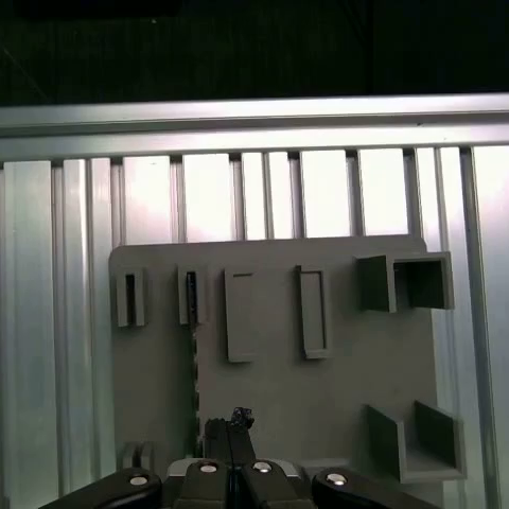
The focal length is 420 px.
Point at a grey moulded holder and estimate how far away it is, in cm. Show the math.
Pixel: (424, 451)
Endpoints: (370, 445), (463, 438)
Span in pixels = sqrt((463 - 370)^2 + (445 - 438)^2) = 93 px
Actual span: about 5.3 cm
Depth = focal length * actual span / span in pixels = 420 * 5.3 / 93 = 23.9 cm
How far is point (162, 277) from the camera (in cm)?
26.9
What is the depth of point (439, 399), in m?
0.28
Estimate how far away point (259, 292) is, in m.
0.27
